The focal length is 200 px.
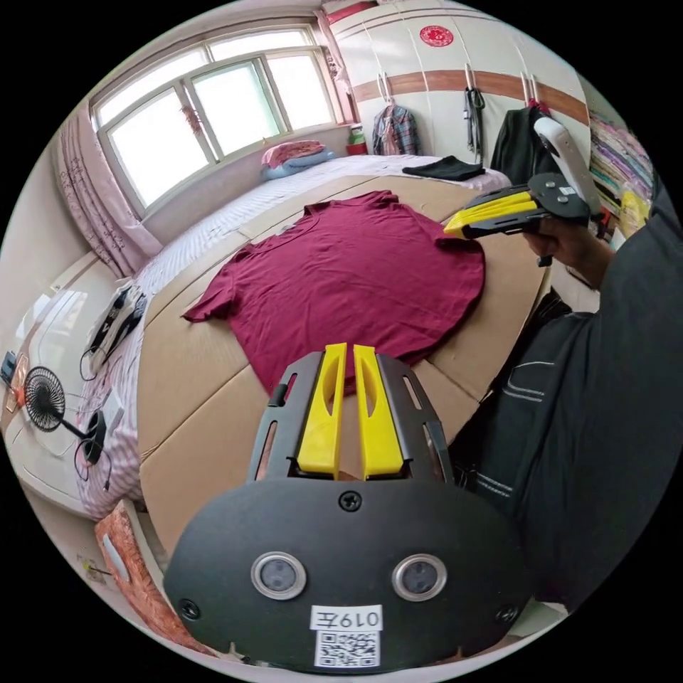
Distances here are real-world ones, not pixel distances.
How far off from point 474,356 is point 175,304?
3.136 ft

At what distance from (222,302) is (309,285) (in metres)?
0.231

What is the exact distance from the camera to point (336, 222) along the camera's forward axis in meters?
0.607

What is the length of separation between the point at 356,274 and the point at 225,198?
2.874 metres

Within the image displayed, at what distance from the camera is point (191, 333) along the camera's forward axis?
0.468 meters

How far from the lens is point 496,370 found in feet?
0.850

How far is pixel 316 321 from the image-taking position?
37.0 centimetres

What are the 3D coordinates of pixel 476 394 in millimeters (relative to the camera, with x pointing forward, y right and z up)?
(251, 193, -70)

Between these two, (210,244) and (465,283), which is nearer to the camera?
(465,283)

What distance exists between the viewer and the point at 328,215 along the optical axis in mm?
660

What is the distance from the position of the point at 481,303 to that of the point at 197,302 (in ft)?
2.523

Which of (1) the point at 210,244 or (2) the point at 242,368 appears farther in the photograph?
(1) the point at 210,244

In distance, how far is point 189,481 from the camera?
24.2 cm

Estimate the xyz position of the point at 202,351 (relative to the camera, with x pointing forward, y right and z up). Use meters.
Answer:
(0.413, -0.342, -0.011)

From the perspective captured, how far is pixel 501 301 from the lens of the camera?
31.7cm

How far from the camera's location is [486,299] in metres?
0.326

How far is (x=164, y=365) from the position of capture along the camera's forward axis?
0.430m

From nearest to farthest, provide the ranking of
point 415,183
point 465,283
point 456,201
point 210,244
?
point 465,283, point 456,201, point 415,183, point 210,244

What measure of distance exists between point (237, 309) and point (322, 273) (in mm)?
226

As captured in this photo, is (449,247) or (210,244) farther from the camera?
(210,244)

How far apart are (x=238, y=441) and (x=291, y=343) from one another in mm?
192

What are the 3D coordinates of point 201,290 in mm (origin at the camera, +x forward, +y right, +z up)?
(603, -517, 202)

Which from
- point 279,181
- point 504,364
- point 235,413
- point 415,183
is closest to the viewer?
point 504,364
